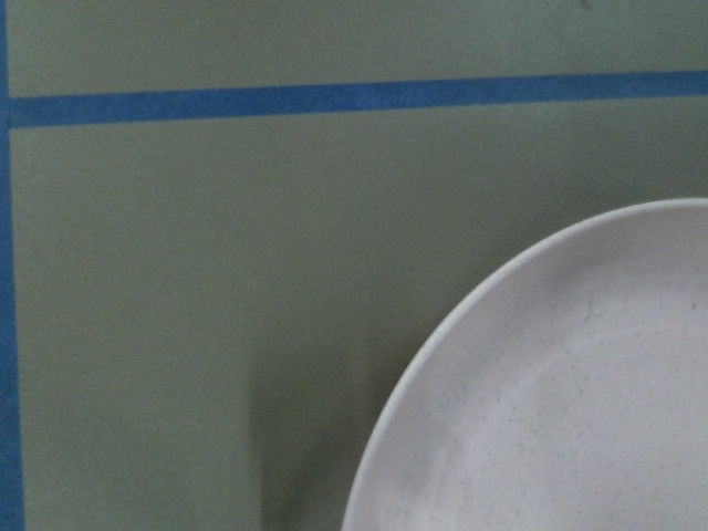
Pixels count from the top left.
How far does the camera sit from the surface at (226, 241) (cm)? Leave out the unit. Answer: 16.6
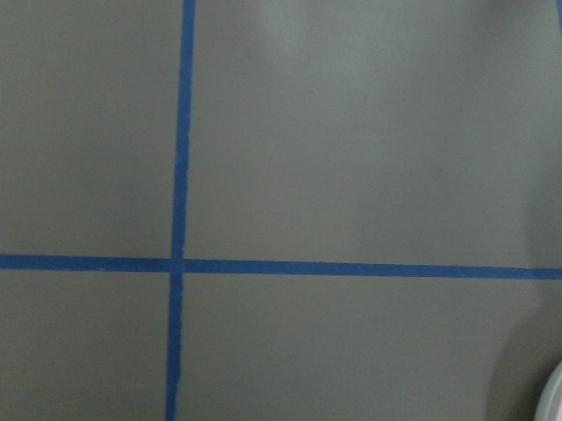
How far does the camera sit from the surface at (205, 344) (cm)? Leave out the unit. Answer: 29.1
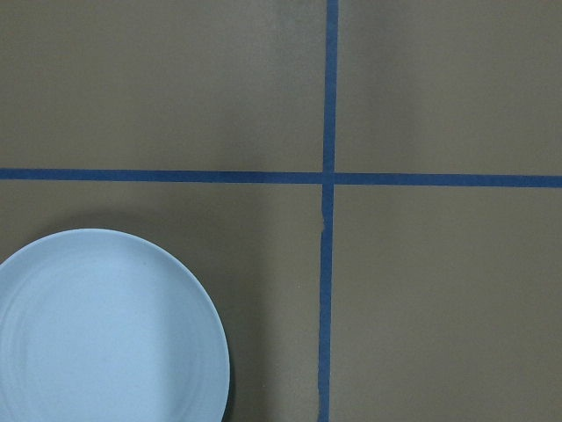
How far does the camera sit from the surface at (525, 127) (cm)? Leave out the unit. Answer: 34.7
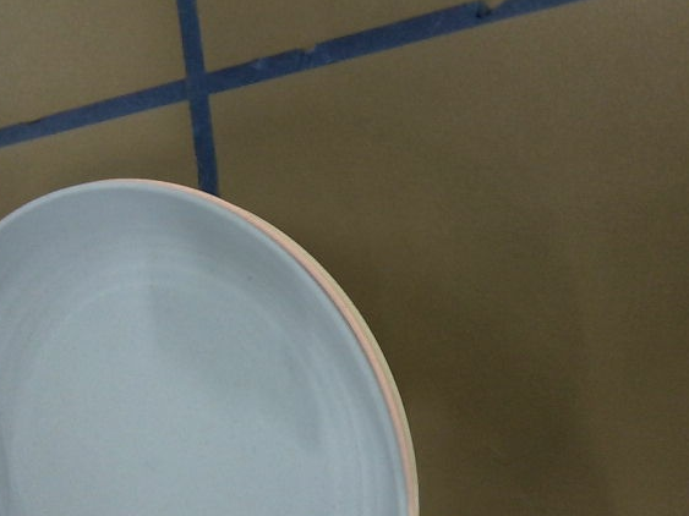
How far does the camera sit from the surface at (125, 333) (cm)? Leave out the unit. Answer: 24.4
